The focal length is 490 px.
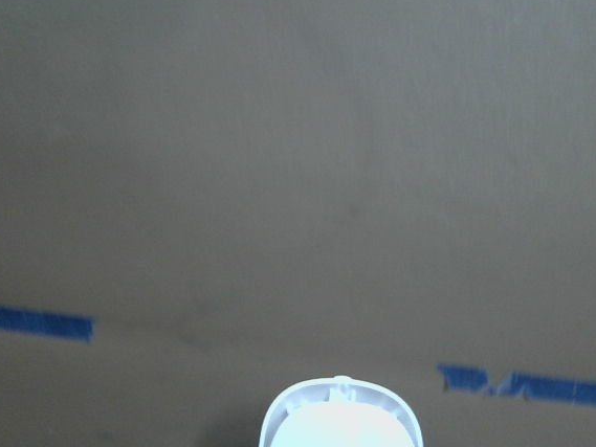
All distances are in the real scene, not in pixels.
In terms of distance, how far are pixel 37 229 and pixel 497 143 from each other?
0.704 ft

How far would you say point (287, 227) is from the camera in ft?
0.74

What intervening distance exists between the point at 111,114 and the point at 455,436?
216mm

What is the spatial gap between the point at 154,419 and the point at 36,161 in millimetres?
129

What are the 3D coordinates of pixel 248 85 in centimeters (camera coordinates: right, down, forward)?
(-2.2, -6.3, 22.2)

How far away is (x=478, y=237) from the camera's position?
22.5 cm

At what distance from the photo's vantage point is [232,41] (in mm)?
221

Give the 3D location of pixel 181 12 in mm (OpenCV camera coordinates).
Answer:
(-53, -96, 220)

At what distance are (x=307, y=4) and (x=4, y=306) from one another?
194 millimetres

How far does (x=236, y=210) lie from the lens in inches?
8.83

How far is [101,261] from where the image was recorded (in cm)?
22.4

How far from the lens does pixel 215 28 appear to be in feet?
0.72

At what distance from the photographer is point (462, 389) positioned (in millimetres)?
226

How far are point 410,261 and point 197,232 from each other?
0.324ft

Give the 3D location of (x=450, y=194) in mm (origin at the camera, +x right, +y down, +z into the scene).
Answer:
(71, -14, 224)

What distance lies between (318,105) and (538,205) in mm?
112

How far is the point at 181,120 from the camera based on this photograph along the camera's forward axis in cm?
22.2

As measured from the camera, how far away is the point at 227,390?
8.86 inches
